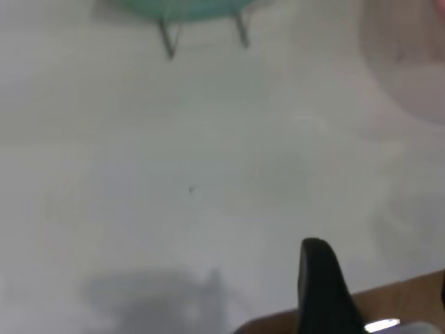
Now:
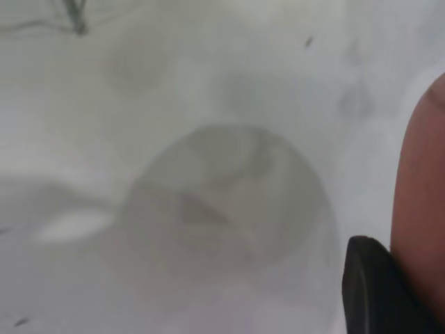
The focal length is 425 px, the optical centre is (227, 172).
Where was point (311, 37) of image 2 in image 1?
[399, 55]
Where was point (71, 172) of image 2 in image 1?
[228, 120]
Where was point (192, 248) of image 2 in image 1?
[295, 178]
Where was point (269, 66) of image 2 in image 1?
[363, 72]
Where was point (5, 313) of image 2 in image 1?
[185, 188]
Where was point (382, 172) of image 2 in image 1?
out of view
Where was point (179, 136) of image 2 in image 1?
[294, 109]
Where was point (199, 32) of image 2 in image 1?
[314, 49]
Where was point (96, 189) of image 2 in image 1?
[240, 132]
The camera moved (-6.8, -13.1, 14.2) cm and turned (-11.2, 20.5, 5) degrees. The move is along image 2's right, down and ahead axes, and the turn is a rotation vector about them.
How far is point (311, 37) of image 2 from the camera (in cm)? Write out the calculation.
In image 1: (399, 55)
Lens distortion: small
Without the rotation = (399, 55) rotated by (11.2, -20.5, -5) degrees = (230, -37)
Parallax in x = 230 - 311 = -81 px
Pixels from centre = 230 - 227 = 3 px
Depth = (focal length · move right - pixels from centre · move ahead) / parallax = (425 · (-6.8) - 3 · 14.2) / (-81) = (-2890 - 42.6) / (-81) = -2932.6 / (-81) = 36.2 cm
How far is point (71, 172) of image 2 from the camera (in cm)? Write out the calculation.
In image 1: (228, 120)
Lens distortion: small
Without the rotation = (228, 120) rotated by (11.2, -20.5, -5) degrees = (56, 32)
Parallax in y = 32 - 172 = -140 px
Pixels from centre = 32 - 172 = -140 px
Depth = (focal length · move down - pixels from centre · move ahead) / parallax = (425 · (-13.1) - (-140) · 14.2) / (-140) = (-5567.5 - (-1988)) / (-140) = -3579.5 / (-140) = 25.6 cm
